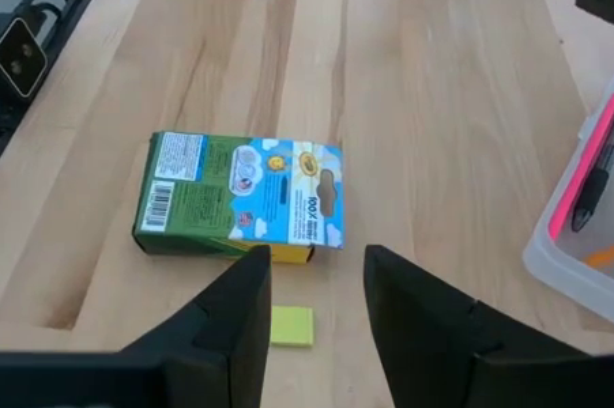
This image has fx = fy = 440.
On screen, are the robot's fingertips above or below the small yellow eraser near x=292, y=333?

above

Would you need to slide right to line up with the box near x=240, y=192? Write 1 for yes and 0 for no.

0

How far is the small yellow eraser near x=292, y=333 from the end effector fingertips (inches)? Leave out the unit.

5.5

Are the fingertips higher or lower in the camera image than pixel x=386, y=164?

lower

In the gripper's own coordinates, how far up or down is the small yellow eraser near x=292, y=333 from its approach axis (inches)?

4.0 down

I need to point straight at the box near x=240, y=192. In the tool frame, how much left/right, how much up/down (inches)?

1.2 left, then 1.5 down

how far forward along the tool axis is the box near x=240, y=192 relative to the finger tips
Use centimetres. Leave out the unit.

14.2

